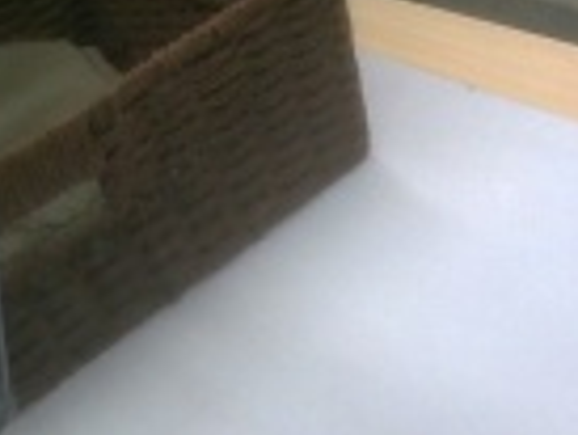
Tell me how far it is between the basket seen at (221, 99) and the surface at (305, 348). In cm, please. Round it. About 12 cm
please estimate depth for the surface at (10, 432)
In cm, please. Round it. About 40 cm
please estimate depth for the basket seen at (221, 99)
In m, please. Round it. About 0.41 m
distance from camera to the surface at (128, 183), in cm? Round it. About 39 cm
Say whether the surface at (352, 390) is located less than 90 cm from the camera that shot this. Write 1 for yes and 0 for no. 1
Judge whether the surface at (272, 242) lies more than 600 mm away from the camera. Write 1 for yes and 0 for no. 0
